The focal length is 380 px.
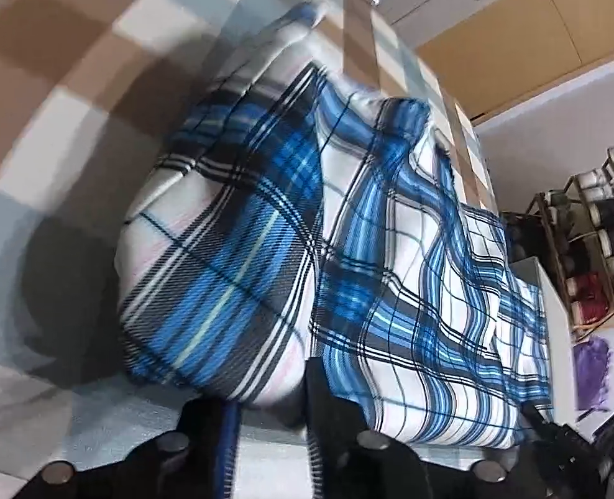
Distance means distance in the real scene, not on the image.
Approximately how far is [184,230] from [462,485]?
0.330 ft

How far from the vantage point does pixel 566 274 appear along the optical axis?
3.898ft

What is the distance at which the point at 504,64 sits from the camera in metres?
1.675

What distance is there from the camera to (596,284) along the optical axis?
1080 millimetres

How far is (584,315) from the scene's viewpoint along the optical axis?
42.38 inches

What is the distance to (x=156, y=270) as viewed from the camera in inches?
4.04

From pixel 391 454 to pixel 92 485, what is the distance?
66mm

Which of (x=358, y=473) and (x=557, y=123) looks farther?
(x=557, y=123)

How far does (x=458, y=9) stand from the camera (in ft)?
3.690

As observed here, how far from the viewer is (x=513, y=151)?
1.840m

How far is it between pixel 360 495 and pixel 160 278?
0.077 meters

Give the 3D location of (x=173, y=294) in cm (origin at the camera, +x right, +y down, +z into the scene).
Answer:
(-3.7, 1.3, 10.2)

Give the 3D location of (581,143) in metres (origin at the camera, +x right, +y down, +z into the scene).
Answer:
(1.401, -0.555, 1.521)

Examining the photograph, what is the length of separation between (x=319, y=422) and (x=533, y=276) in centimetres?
62.3

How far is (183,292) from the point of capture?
10.4 cm

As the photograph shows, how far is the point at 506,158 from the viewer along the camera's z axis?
1857 millimetres

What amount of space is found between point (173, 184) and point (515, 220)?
5.566 ft

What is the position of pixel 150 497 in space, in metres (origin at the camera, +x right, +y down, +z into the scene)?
(-0.028, 0.046, 0.055)

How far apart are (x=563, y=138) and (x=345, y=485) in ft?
7.014

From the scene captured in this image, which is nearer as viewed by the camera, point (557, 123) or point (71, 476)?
point (71, 476)
